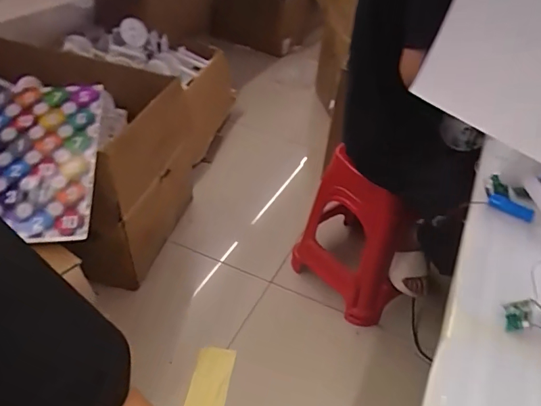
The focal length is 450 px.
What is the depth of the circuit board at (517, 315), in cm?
50.4
